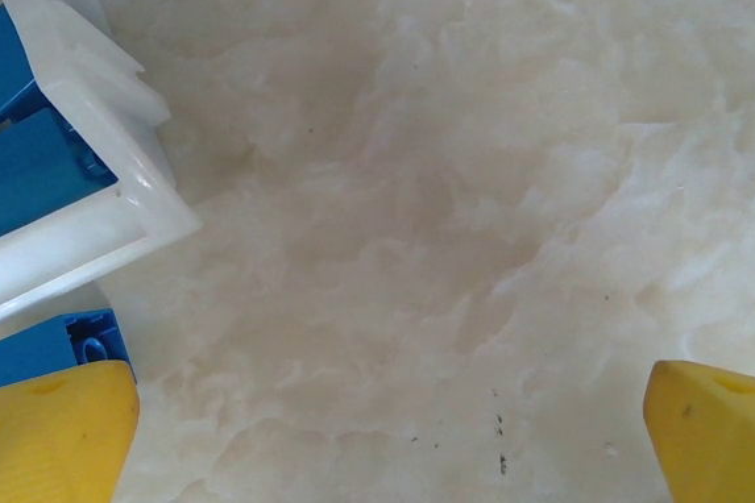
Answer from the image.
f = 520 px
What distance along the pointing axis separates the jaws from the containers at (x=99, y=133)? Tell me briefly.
72 millimetres or so.
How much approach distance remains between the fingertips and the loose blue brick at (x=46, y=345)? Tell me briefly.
64 millimetres more.
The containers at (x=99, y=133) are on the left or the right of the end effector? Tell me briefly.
left
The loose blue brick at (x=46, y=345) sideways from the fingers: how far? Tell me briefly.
Best guess: 115 millimetres left.
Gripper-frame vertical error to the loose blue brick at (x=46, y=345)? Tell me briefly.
It's 48 millimetres down in the gripper's frame.
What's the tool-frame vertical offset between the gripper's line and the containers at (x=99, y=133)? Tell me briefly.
Shift 23 millimetres up to line up.
